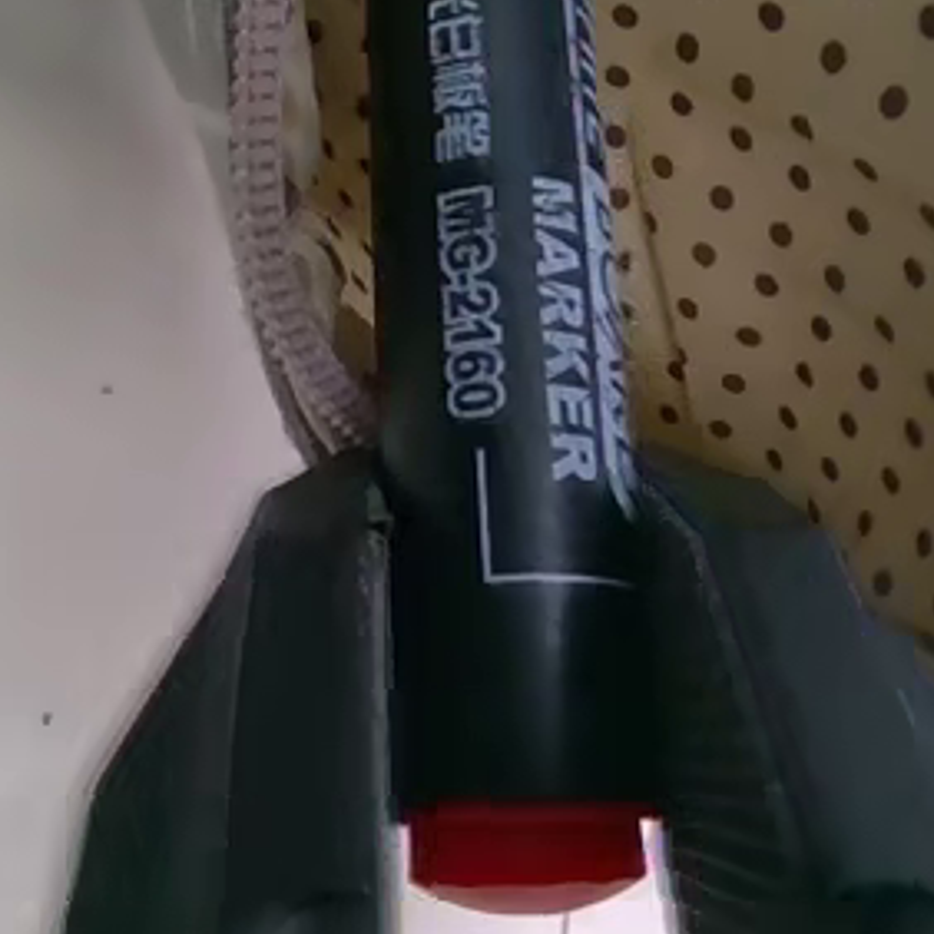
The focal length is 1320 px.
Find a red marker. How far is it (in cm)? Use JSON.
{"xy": [491, 259], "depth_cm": 9.1}
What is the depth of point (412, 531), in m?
0.089
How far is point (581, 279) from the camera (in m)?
0.092
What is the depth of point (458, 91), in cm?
9.4
